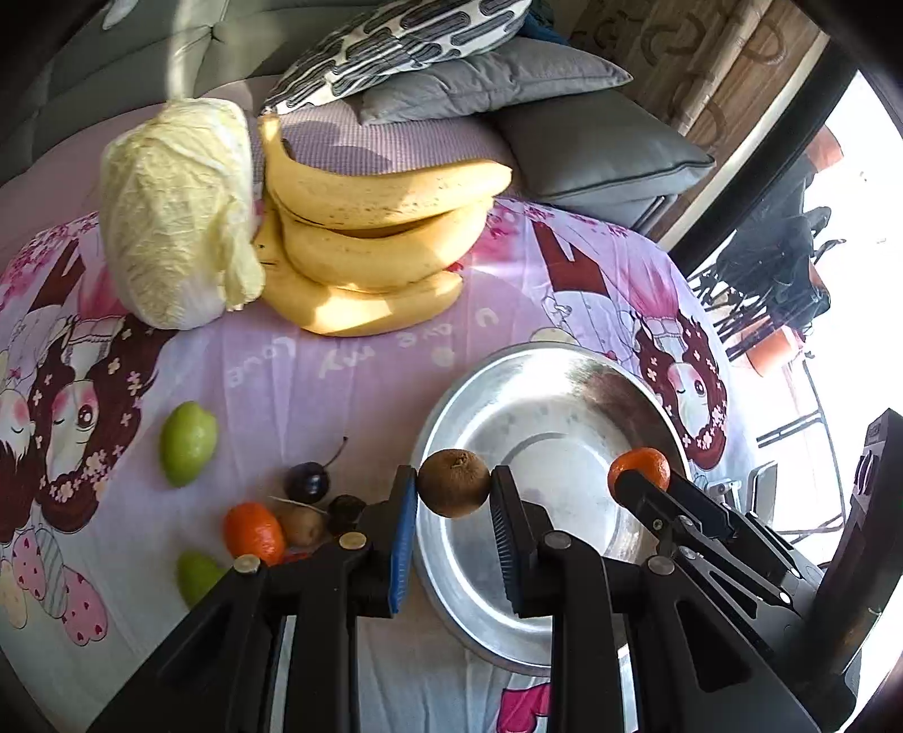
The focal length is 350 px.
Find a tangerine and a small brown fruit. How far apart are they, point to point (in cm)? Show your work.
Tangerine: at (252, 530), depth ≈ 15.0 cm
Small brown fruit: at (452, 479), depth ≈ 11.2 cm
Offset across the image ≈ 11.5 cm
Depth offset = 15.0 - 11.2 = 3.8 cm
Straight-line distance = √(offset across the image² + depth offset²) = √(11.5² + 3.8²) = 12.1 cm
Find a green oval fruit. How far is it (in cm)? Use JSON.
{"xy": [189, 433], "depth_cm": 16.1}
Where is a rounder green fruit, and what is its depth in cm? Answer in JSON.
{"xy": [198, 571], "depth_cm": 13.4}
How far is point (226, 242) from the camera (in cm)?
14.0
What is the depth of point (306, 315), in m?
0.22
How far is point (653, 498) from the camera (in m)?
0.14
